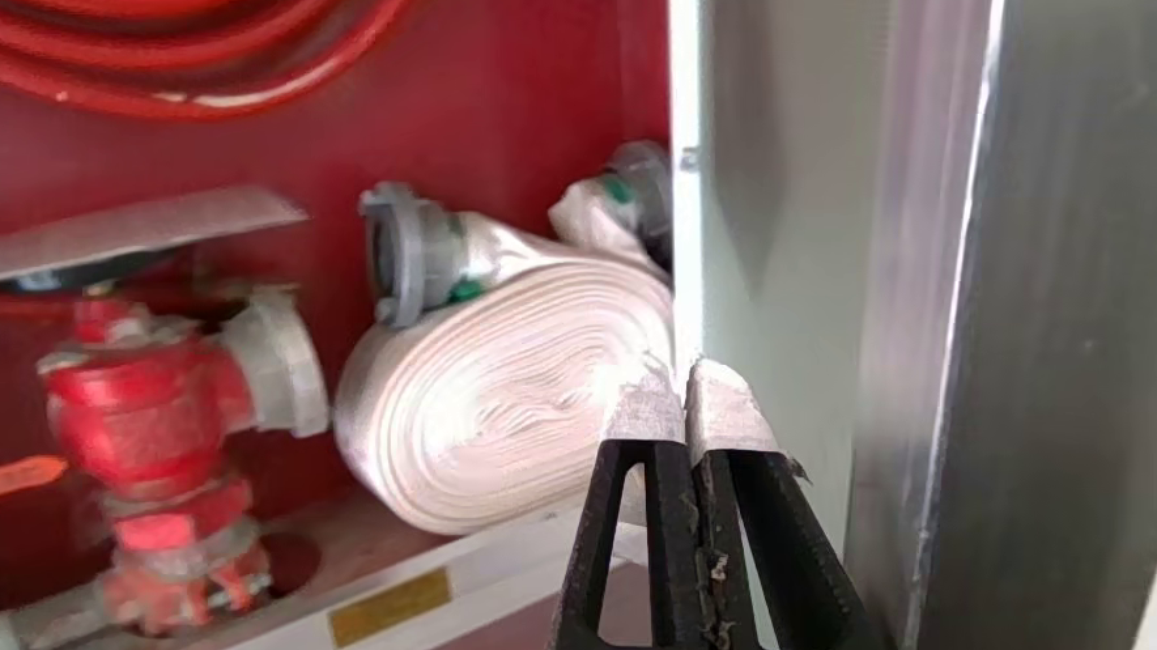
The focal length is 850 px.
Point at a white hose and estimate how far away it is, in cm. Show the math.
Position in the image: (480, 389)
Edges: (400, 517), (586, 253)
Span in pixels = sqrt((586 - 400)^2 + (517 - 253)^2) = 323 px
Real span: about 25.7 cm
Distance = focal length * real span / span in pixels = 850 * 25.7 / 323 = 67.6 cm
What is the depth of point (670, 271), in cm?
74.5
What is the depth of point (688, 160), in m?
0.64
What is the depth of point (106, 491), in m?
0.57
